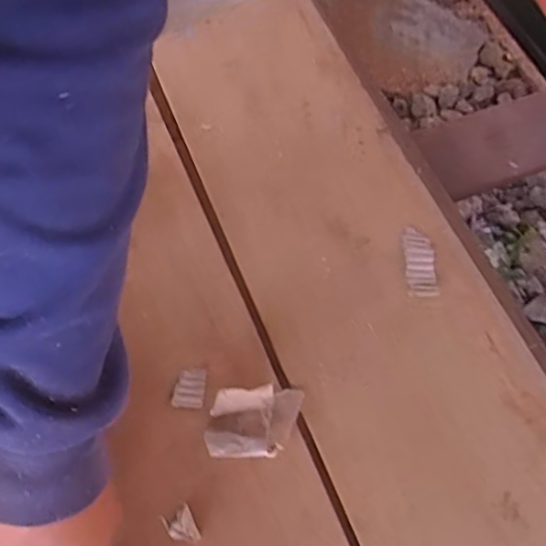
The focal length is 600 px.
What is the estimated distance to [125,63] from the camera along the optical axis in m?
0.252

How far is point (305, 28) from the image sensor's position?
2.125 feet

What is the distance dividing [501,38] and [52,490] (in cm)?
183.0

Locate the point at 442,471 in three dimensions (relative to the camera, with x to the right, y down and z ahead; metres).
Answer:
(0.125, 0.147, 0.450)

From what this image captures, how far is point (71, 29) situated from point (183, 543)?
34.2 centimetres

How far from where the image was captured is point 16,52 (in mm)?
228

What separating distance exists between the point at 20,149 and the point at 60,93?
0.090ft

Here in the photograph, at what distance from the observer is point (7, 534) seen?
311 millimetres

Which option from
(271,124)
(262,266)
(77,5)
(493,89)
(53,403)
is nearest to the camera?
(77,5)

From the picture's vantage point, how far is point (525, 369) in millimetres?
485

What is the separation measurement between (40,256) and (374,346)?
0.302 m

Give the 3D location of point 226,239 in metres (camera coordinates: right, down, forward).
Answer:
(-0.041, -0.030, 0.532)

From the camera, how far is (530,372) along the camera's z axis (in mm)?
484

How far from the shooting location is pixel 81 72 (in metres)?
0.237

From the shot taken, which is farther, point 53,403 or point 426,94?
point 426,94

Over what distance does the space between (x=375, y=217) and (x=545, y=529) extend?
27.5cm

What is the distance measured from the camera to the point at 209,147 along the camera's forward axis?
0.576m

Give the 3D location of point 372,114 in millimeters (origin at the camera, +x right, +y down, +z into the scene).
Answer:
(98, -158, 599)

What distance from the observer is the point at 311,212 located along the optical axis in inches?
21.24

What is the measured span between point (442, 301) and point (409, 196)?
0.347ft

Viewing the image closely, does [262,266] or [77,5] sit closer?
[77,5]

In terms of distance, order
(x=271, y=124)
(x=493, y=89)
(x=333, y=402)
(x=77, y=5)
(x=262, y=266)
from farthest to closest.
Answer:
(x=493, y=89) > (x=271, y=124) > (x=262, y=266) > (x=333, y=402) > (x=77, y=5)
